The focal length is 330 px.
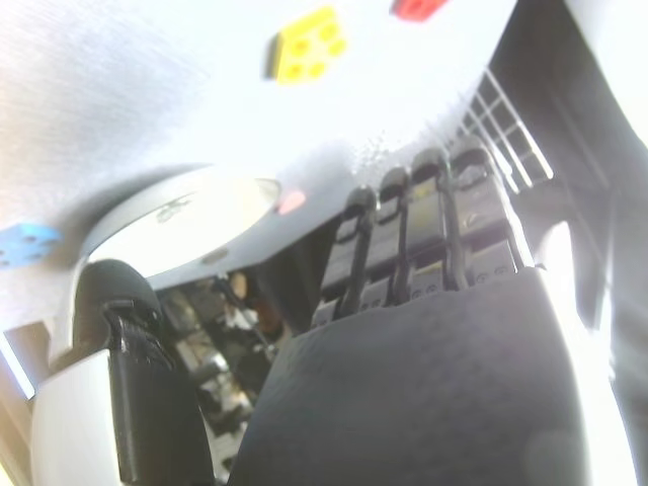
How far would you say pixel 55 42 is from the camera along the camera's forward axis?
10.8 centimetres

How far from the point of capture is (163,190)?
0.21 meters

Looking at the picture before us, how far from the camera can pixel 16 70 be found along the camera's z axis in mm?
109

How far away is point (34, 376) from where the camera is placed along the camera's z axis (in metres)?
0.54

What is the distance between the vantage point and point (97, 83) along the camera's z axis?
0.434 feet

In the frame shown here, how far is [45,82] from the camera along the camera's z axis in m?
0.12

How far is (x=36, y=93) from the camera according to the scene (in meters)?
0.12

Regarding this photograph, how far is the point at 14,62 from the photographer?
10.7 centimetres
